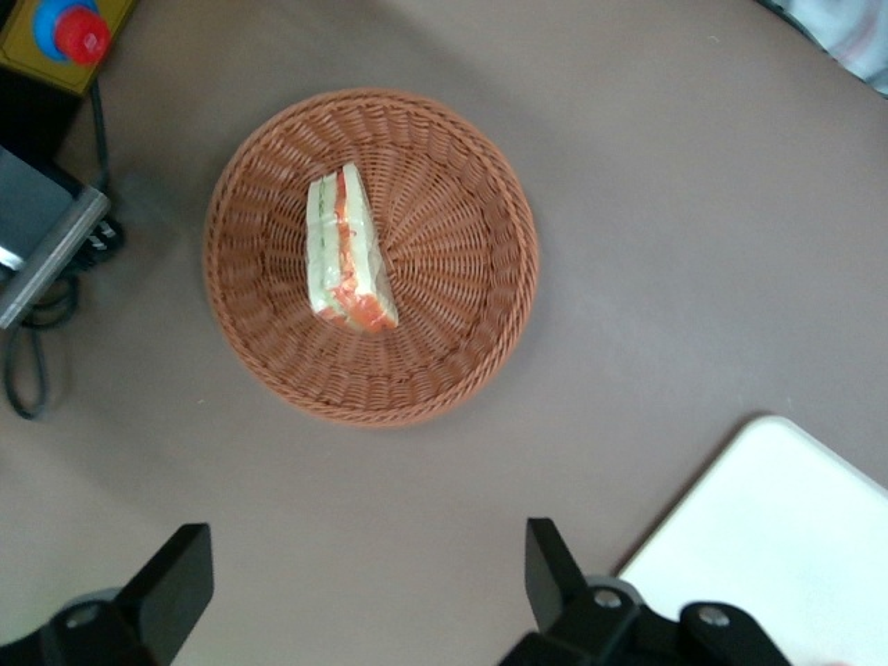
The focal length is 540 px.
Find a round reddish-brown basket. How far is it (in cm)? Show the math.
Pixel: (458, 278)
Edge pixels: (250, 136), (490, 375)
Span in pixels = √((490 − 250)² + (375 − 136)²) = 339 px
Physical span ≈ 29.1 cm
Distance = focal length × physical span / span in pixels = 540 × 29.1 / 339 = 46.4 cm
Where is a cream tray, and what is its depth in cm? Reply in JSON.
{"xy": [784, 534], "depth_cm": 56.0}
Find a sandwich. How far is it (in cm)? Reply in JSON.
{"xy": [347, 250], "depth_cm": 41.7}
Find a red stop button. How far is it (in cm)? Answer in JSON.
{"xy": [63, 35], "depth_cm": 41.9}
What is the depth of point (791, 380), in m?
0.53
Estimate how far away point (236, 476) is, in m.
0.57
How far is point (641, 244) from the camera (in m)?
0.51
